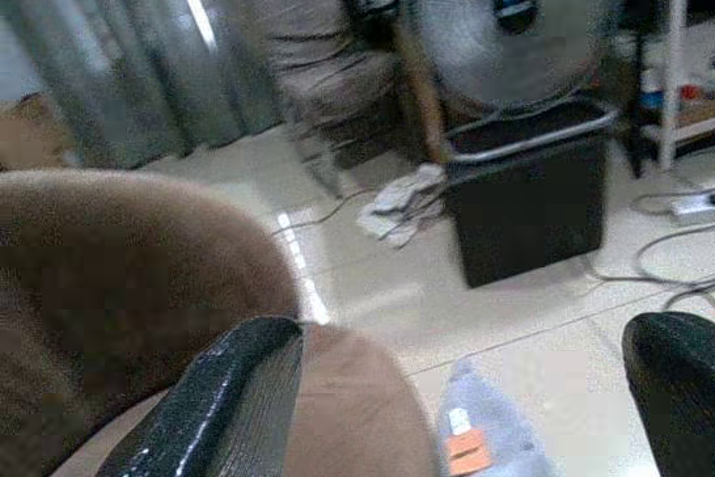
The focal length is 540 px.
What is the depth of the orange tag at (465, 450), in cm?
58.0
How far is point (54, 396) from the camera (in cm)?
67.0
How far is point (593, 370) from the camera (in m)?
1.064
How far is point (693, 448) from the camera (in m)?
0.078
